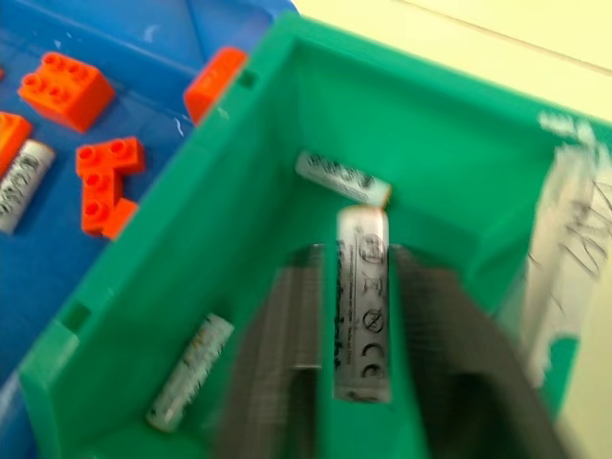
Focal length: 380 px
How much is the distance from the battery at pixel <362, 316> to the surface at <285, 206>? I need it in centimetres. Format: JSON
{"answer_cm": 11.0}
camera to the surface at <285, 206> longer than camera to the battery at pixel <362, 316>? Format: JSON
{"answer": true}
Taking the surface at <227, 95> as the closer one, how much farther is the surface at <198, 330>? I need it in centimetres. Format: JSON
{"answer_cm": 4.4}
Find the depth of the surface at <460, 251>. I need it in centimetres. Format: JSON
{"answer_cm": 18.1}
What's the camera's distance to the surface at <580, 194>? I need it in centimetres. Format: JSON
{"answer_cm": 10.7}
